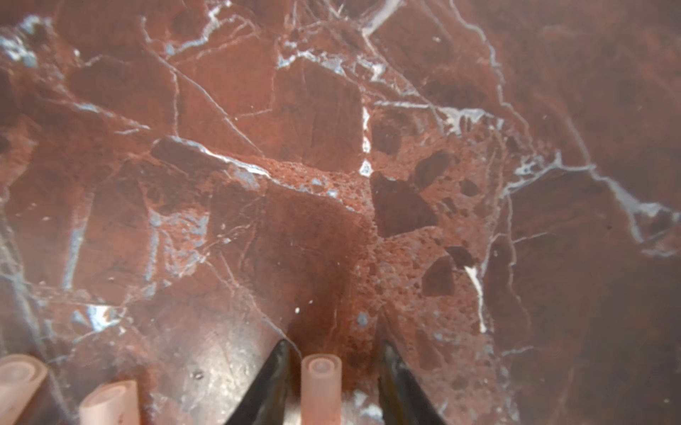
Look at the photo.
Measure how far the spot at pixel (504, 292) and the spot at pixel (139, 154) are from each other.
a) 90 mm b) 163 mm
b)
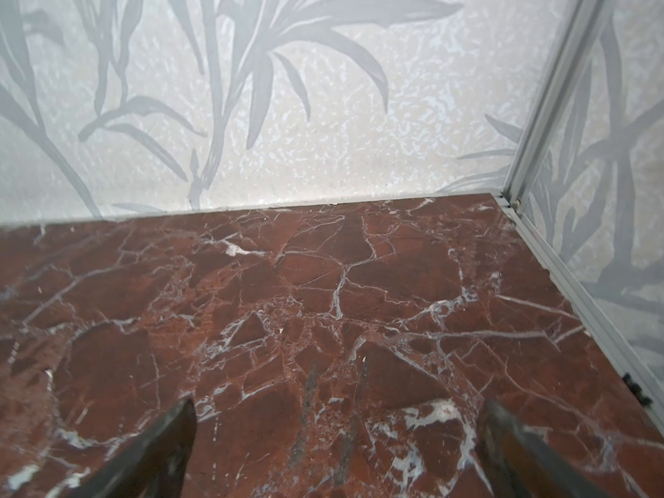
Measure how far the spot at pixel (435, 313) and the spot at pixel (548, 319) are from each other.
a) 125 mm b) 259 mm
a)
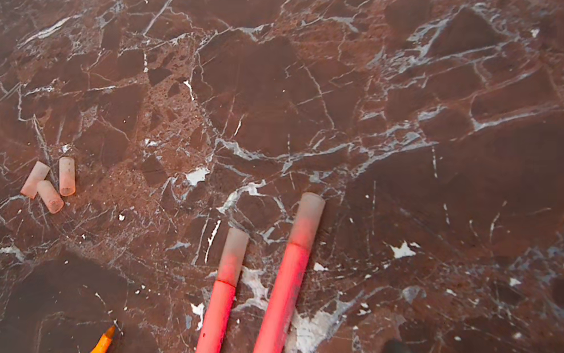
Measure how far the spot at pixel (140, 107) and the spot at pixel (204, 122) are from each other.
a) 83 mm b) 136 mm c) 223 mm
a)
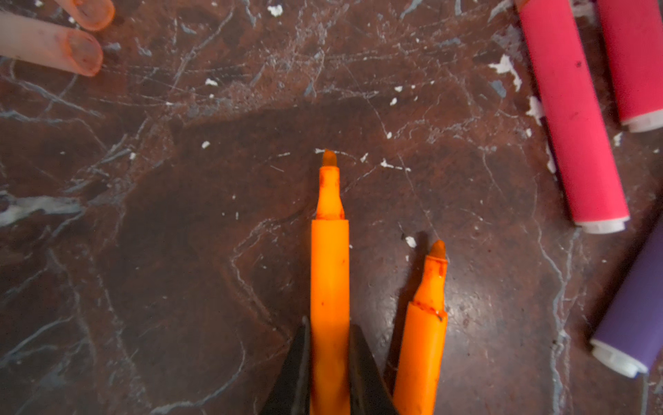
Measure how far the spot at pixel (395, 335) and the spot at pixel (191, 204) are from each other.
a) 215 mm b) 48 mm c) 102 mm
c)
